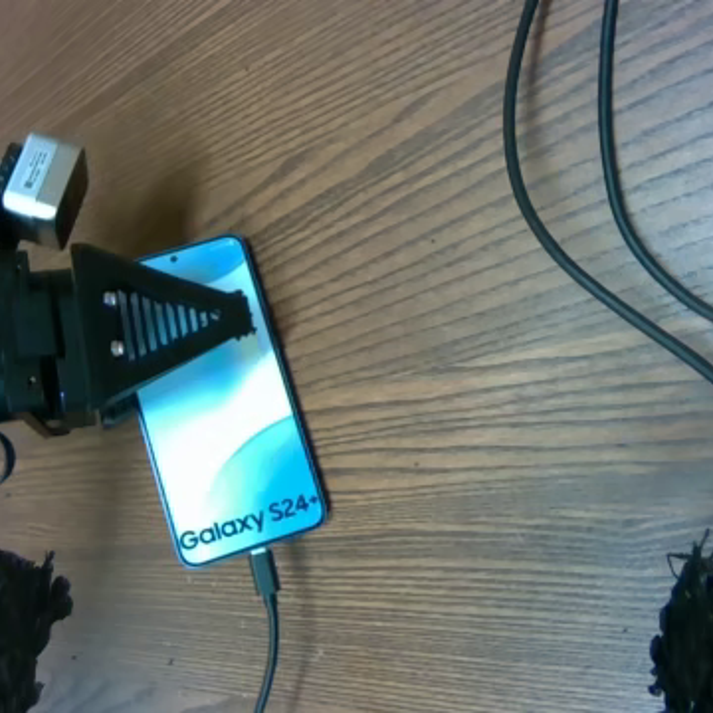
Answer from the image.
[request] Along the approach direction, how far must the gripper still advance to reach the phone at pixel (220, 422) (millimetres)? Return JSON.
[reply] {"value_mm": 210}
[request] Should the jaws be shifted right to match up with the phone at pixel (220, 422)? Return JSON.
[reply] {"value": false}
